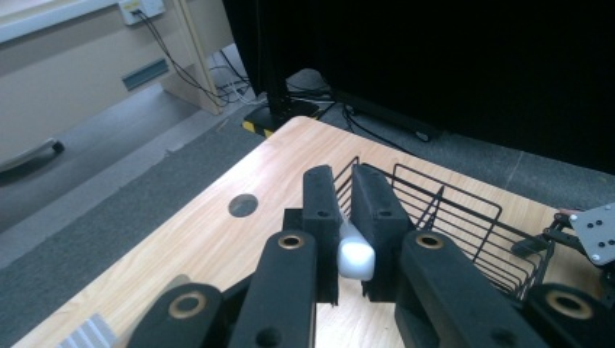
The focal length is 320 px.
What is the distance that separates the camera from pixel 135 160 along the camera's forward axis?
1583mm

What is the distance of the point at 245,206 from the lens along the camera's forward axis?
0.520m

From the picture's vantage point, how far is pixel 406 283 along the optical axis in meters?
0.073

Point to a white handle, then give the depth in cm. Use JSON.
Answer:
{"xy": [357, 257], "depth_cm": 7.8}

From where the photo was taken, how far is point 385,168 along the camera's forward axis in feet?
1.799

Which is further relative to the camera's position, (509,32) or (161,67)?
(161,67)

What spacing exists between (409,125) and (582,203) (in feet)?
2.344

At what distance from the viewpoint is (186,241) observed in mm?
481

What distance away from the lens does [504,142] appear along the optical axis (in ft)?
4.047

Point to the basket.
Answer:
[450,210]

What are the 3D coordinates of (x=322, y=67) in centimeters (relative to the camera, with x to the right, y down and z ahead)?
(7.4, -54.1, 159.5)

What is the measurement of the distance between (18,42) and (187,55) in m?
0.630

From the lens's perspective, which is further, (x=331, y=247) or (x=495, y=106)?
(x=495, y=106)

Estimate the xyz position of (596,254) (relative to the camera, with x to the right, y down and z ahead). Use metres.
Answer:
(0.279, 0.078, 0.302)

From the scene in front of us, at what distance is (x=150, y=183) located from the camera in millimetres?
1452

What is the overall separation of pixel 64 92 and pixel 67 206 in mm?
523

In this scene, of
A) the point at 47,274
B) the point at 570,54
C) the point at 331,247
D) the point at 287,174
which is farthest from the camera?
the point at 47,274

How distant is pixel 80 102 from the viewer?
1.254 m

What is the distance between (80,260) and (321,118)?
1245 mm
